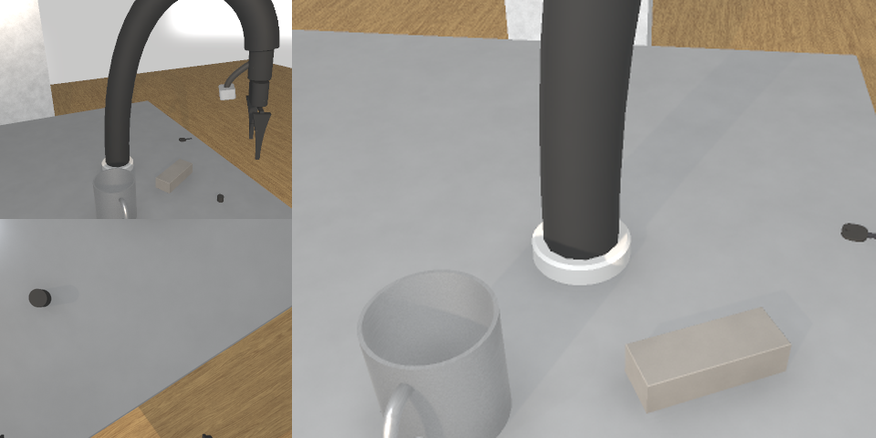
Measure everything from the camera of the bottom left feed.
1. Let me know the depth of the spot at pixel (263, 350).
about 1210 mm
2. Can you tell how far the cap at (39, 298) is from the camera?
about 213 mm
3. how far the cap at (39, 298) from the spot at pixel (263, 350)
about 1179 mm
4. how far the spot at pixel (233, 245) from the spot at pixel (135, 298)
about 95 mm
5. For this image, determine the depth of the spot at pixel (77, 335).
about 232 mm
